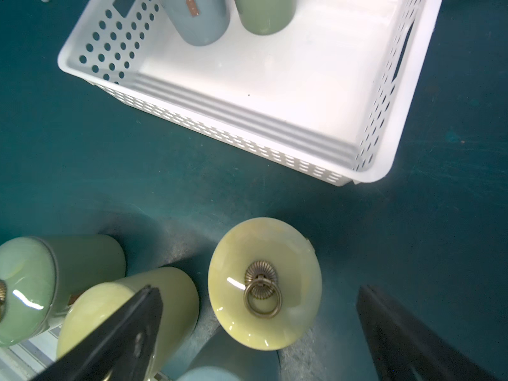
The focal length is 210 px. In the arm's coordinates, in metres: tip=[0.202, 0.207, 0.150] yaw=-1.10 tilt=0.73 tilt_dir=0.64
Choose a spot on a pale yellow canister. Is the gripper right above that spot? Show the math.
Pale yellow canister: at (263, 283)
Going straight down, the gripper lands at: (266, 284)
Offset right in the picture ≈ -0.002 m
Offset up in the picture ≈ 0.001 m
Picture right, in the arm's axes = (cos(yaw), sin(yaw)) = (cos(-1.10), sin(-1.10)) = (0.454, -0.891)
Picture up, in the arm's axes = (-sin(yaw), cos(yaw)) = (0.891, 0.454)
Move = offset right · picture right + offset up · picture up = -0.002 · (0.454, -0.891) + 0.001 · (0.891, 0.454) = (0.000, 0.002) m
Target = tip + move = (0.202, 0.207) + (0.000, 0.002) = (0.202, 0.209) m
Distance to move = √(0.000² + 0.002²) = 0.002 m
Lined up (within 0.02 m)? 0.002 < 0.02, so yes
